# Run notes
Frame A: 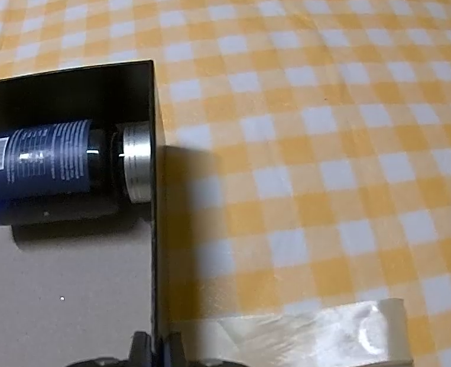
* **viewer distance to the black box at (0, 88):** 207 millimeters
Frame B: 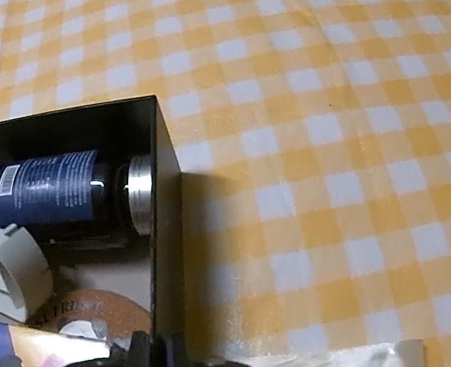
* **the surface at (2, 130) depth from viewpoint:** 208 millimeters
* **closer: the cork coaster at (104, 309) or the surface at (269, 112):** The cork coaster at (104, 309)
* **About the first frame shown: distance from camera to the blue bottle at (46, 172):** 196 millimeters
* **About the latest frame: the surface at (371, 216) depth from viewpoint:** 230 millimeters
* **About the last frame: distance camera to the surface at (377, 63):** 280 millimeters
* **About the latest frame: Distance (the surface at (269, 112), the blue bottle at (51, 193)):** 139 millimeters
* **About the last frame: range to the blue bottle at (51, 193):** 197 millimeters
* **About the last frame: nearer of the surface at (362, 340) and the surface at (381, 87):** The surface at (362, 340)
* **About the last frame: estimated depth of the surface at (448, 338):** 194 millimeters
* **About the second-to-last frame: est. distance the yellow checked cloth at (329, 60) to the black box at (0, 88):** 217 millimeters
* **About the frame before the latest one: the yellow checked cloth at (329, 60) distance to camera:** 302 millimeters
